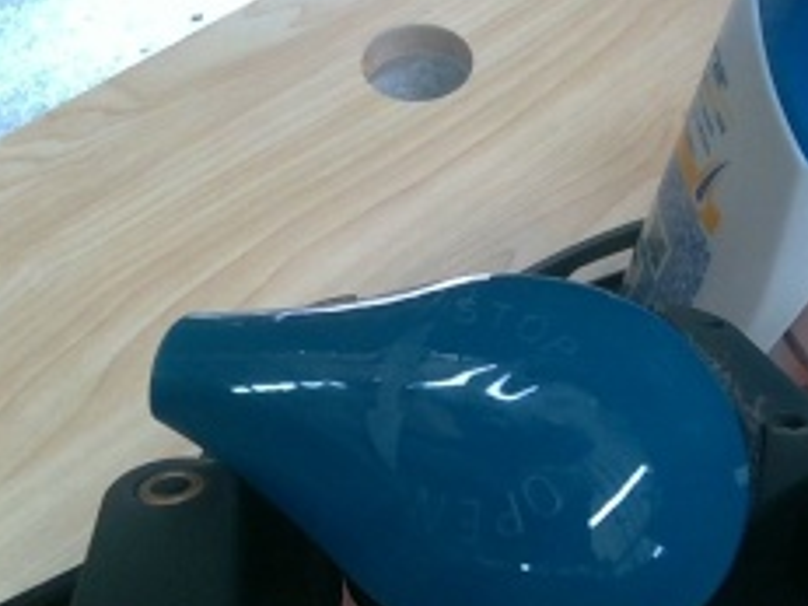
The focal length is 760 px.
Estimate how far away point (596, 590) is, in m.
0.067
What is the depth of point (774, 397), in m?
0.082
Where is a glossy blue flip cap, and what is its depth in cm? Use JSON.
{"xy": [477, 425], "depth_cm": 6.9}
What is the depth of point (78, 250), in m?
0.294
